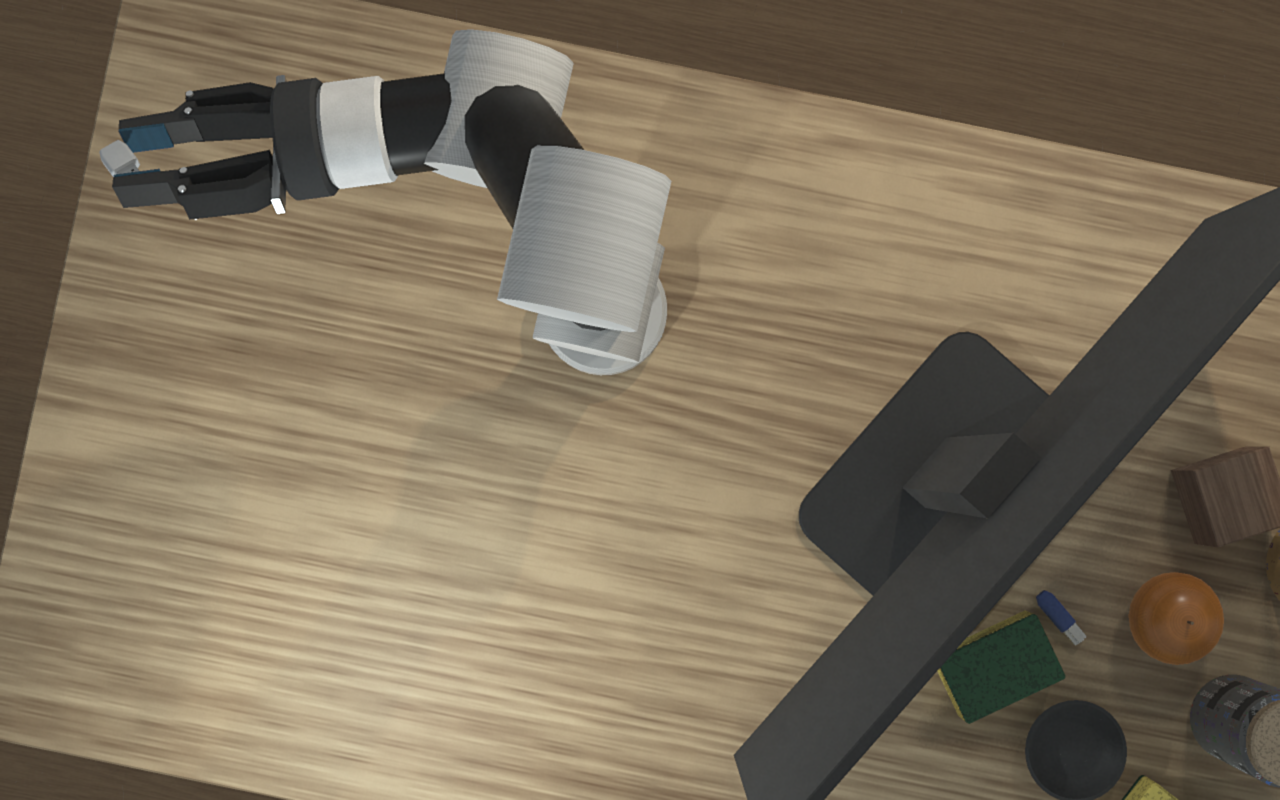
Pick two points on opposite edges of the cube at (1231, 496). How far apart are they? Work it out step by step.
Real size ≈ 6.9 cm
Endpoints: (1219, 455), (1245, 538)
Apparent size = √((1245 − 1219)² + (538 − 455)²) = 87 px
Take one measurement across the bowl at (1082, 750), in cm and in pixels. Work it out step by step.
Real size ≈ 8.2 cm
Endpoints: (1025, 750), (1126, 750)
Apparent size = 1126 − 1025 = 101 px
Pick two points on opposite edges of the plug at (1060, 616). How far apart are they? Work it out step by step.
Real size ≈ 5.1 cm
Endpoints: (1040, 593), (1081, 641)
Apparent size = √((1081 − 1040)² + (641 − 593)²) = 63 px
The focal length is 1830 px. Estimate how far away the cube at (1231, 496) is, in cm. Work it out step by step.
Distance = focal length × real size / apparent size = 1830 × 6.9 / 87 = 145.1 cm
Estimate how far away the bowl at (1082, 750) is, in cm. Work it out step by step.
Distance = focal length × real size / apparent size = 1830 × 8.2 / 101 = 148.6 cm
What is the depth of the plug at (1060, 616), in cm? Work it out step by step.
Distance = focal length × real size / apparent size = 1830 × 5.1 / 63 = 148.1 cm
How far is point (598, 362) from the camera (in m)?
1.481
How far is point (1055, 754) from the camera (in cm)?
150.1
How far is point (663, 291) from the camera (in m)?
1.486
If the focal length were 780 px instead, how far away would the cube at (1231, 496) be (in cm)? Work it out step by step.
Distance = focal length × real size / apparent size = 780 × 6.9 / 87 = 61.9 cm
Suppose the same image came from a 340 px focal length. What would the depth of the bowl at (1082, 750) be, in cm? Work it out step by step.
Distance = focal length × real size / apparent size = 340 × 8.2 / 101 = 27.6 cm
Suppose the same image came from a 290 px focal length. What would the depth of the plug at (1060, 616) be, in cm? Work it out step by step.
Distance = focal length × real size / apparent size = 290 × 5.1 / 63 = 23.5 cm
